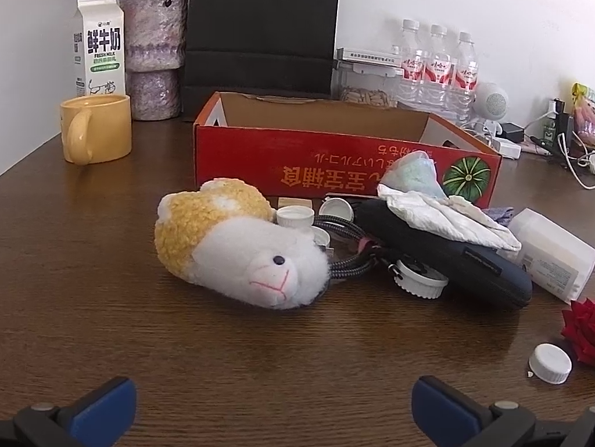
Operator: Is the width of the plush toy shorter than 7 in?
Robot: yes
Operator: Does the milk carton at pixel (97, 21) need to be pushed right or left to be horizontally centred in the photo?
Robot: right
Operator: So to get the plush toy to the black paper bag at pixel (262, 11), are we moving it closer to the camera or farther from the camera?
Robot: farther
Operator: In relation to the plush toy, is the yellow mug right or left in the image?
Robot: left
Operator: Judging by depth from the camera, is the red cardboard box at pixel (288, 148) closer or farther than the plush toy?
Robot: farther
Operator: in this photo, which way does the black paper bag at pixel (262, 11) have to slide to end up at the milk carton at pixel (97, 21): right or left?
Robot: left
